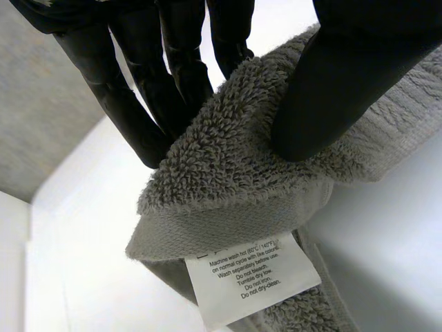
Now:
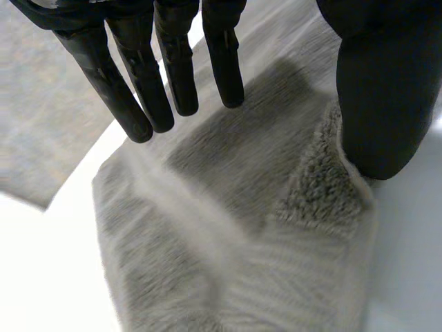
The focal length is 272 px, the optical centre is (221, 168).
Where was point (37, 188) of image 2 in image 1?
[22, 180]
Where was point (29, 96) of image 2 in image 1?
[24, 89]
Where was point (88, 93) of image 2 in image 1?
[82, 89]
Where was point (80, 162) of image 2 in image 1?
[69, 156]
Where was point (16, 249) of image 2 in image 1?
[13, 238]
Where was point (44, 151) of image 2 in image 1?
[33, 144]
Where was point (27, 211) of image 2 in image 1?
[13, 203]
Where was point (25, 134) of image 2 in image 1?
[15, 126]
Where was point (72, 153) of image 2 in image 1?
[62, 146]
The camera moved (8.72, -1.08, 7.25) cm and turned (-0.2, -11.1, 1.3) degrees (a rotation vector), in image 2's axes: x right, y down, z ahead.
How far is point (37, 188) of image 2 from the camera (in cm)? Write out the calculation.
Same point in image 1: (22, 180)
Lens distortion: small
Corrected for the turn = (22, 180) rotated by (0.2, 11.1, -1.3) degrees = (94, 181)
Parallax in x = 94 − 37 = 57 px
Pixels from centre = 94 − 221 = -127 px
Depth = (focal length × move right − pixels from centre × move ahead) ÷ parallax = (272 × 8.72 − (-127) × 7.25) ÷ 57 = (2371.84 − (-920.75)) ÷ 57 = 3292.59 ÷ 57 = 57.8 cm
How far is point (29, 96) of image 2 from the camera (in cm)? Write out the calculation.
Same point in image 1: (24, 89)
Lens distortion: small
Corrected for the turn = (24, 89) rotated by (0.2, 11.1, -1.3) degrees = (94, 100)
Parallax in x = 94 − 29 = 65 px
Pixels from centre = 94 − 221 = -127 px
Depth = (focal length × move right − pixels from centre × move ahead) ÷ parallax = (272 × 8.72 − (-127) × 7.25) ÷ 65 = (2371.84 − (-920.75)) ÷ 65 = 3292.59 ÷ 65 = 50.7 cm
